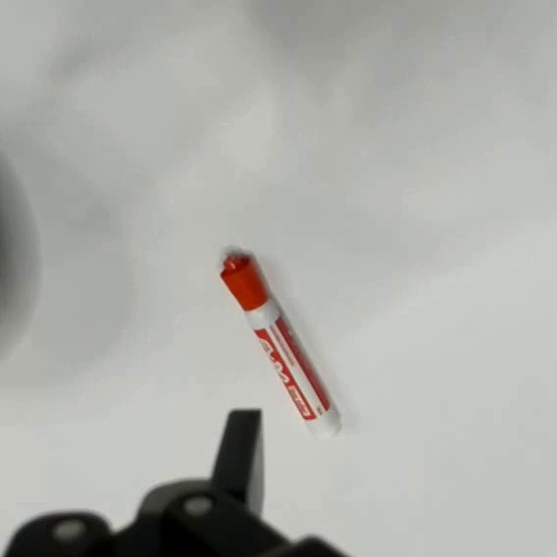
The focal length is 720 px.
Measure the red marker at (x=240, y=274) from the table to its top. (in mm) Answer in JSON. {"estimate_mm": 17}
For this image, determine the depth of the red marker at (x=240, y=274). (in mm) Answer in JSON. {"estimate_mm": 372}
